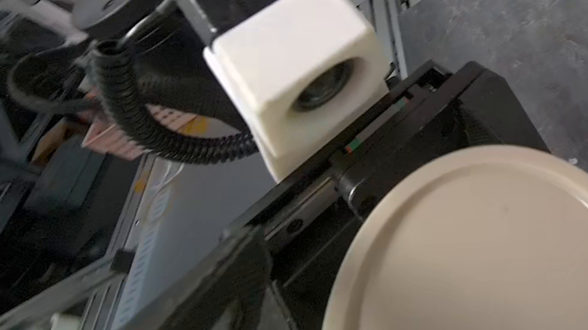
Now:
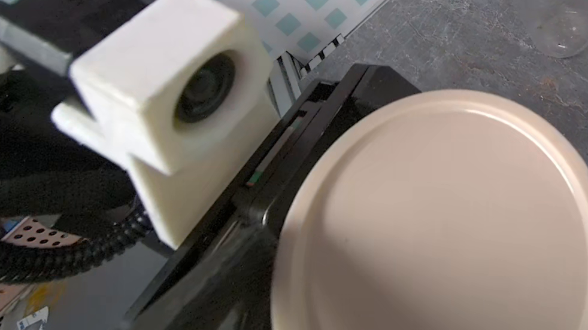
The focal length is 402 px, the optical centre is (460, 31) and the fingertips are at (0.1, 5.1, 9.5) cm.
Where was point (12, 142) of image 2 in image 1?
[183, 43]
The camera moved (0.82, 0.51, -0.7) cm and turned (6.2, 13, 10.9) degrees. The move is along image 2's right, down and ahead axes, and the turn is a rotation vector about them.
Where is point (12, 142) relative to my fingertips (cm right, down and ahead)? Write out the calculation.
Match in image 1: (183, 43)
Lens distortion: small, but non-square pixels can throw off triangulation
Estimated depth ≈ 13.8 cm
Right of the camera ≈ -15.4 cm
Down from the camera ≈ 3.6 cm
From the fingertips = (right, down, depth) - fingertips = (-15.4, 3.6, 13.8) - (0.1, 5.1, 9.5) = (-15.5, -1.5, 4.3) cm
If I closed now, would that point be between the fingertips? no
